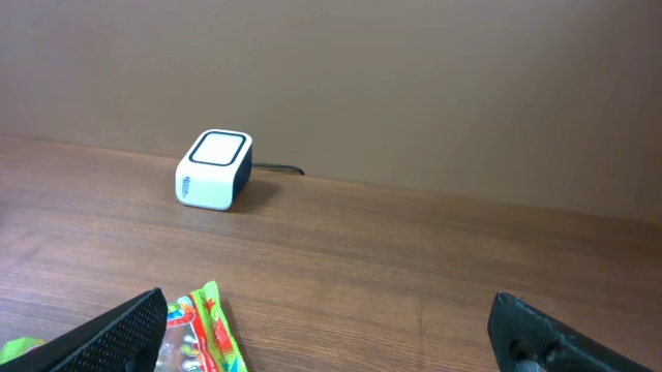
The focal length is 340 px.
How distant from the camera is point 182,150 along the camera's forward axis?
0.66 metres

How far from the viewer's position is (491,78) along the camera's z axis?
0.52 metres

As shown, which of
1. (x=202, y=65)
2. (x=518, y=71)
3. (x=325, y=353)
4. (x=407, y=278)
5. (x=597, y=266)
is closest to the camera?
(x=325, y=353)

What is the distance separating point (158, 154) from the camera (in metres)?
0.67

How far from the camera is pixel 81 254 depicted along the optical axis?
38.9cm

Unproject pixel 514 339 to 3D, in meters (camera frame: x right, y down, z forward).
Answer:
(0.046, 0.038, 0.082)

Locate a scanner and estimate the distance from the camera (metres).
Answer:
(214, 171), 0.487 metres

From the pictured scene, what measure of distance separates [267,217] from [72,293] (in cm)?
24.1

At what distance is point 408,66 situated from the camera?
53.2 cm

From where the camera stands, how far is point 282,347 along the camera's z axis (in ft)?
0.98

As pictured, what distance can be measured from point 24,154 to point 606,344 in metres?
0.93

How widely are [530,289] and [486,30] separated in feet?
1.20

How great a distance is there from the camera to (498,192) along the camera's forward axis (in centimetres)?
59.7

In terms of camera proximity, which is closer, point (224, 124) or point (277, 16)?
point (277, 16)

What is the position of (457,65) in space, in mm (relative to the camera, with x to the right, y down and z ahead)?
(202, -185, 519)

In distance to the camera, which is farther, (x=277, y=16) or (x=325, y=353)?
(x=277, y=16)

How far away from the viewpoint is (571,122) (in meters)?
0.53

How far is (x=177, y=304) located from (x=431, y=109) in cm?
46.1
